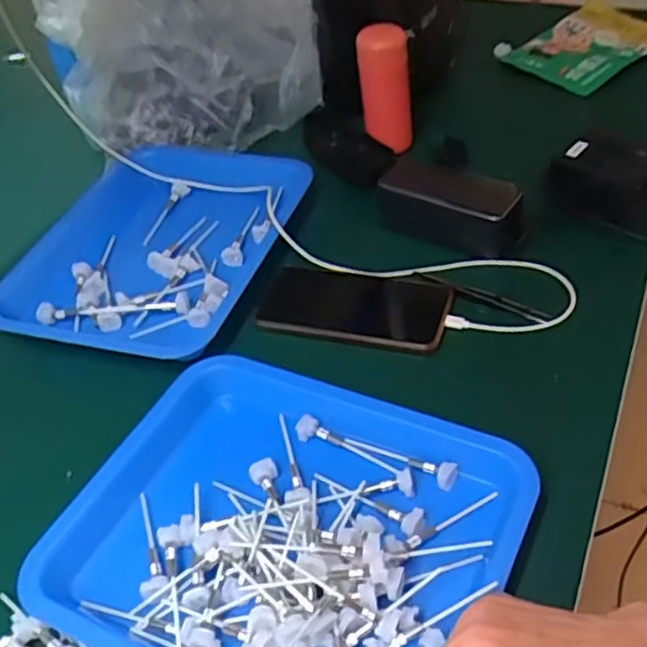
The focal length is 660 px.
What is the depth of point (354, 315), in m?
0.561
